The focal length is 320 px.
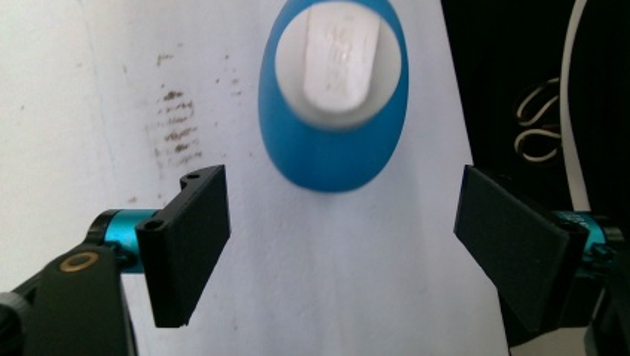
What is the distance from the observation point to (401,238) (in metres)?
0.273

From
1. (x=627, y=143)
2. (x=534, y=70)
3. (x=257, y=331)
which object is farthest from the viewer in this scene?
(x=534, y=70)

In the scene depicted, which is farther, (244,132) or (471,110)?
(471,110)

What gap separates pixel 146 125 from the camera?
0.900 feet

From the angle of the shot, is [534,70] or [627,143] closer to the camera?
[627,143]

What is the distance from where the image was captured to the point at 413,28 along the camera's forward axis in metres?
0.275

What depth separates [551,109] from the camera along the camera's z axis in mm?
359

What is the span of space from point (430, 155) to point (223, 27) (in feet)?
0.680

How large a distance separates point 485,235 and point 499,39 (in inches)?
15.02

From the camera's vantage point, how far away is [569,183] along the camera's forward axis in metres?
0.351

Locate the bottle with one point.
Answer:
(333, 111)

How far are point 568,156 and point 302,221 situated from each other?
30.3 centimetres

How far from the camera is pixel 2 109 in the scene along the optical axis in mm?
274

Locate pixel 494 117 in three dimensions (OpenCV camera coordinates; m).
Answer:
(0.216, -0.074, 0.388)

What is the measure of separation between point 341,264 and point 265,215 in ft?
0.250

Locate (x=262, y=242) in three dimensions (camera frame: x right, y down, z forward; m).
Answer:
(-0.045, 0.054, 0.273)

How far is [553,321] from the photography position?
73 millimetres

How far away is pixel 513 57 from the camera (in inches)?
14.85
